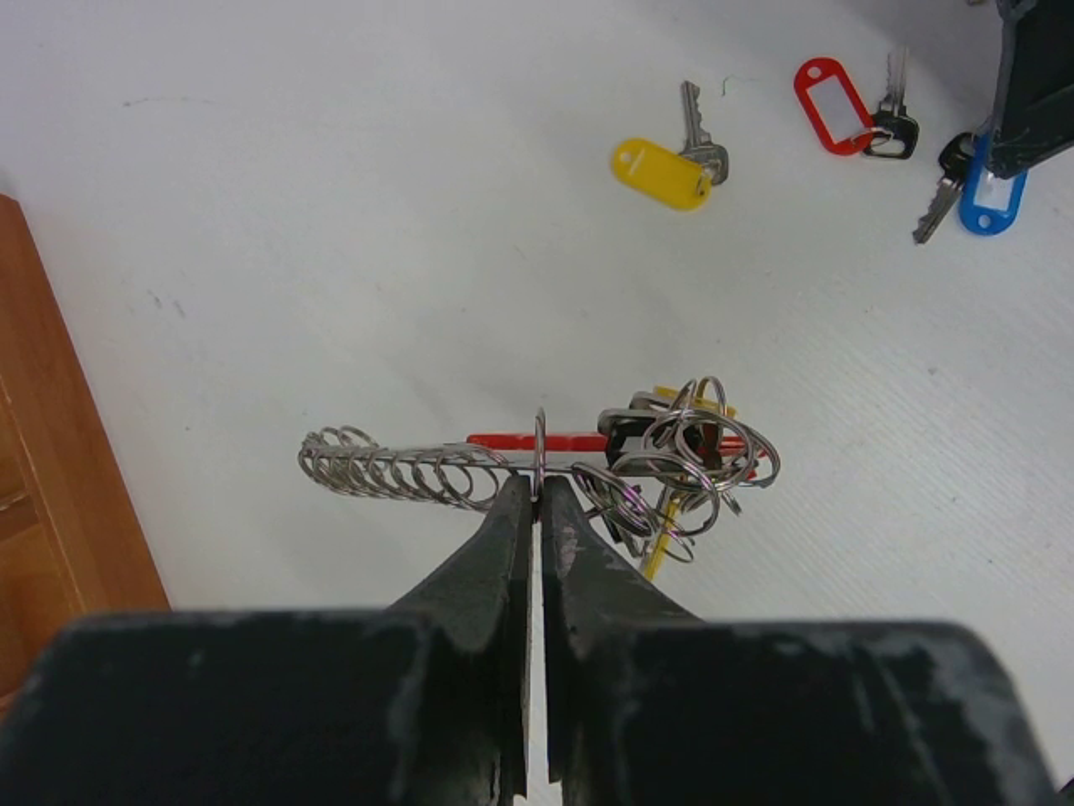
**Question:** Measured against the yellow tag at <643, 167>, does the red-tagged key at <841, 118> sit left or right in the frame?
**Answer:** right

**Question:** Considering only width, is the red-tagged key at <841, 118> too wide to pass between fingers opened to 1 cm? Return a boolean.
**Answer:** true

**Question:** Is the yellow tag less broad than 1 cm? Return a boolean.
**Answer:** false

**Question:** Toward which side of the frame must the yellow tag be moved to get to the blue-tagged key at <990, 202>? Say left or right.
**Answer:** right

